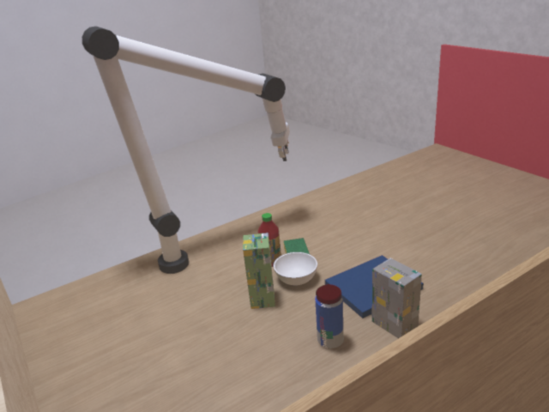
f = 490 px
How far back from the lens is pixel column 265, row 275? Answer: 1.27 m.
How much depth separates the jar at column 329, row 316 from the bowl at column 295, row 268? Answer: 0.34 m.
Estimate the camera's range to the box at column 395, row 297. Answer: 1.13 m.
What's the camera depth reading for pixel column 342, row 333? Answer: 1.16 m.
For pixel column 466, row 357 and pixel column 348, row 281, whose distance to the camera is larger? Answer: Pixel column 348, row 281.
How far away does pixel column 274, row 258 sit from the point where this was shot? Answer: 1.48 m.
